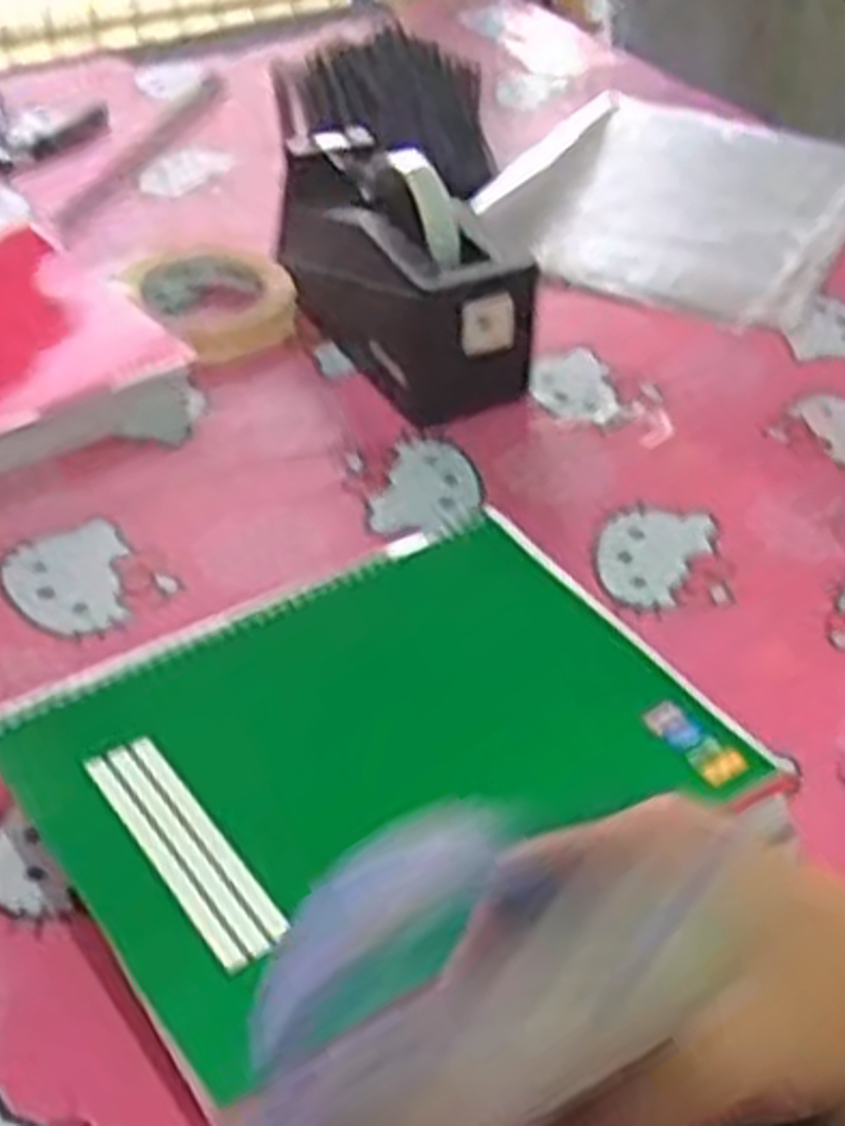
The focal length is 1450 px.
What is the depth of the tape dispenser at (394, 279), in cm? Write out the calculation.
Edge pixels: (285, 149), (525, 391)
True size ≈ 20.3 cm
Size in the image = √((525 - 285)² + (391 - 149)²) = 341 px
Depth = focal length · true size / size in the image = 1450 · 20.3 / 341 = 86.3 cm
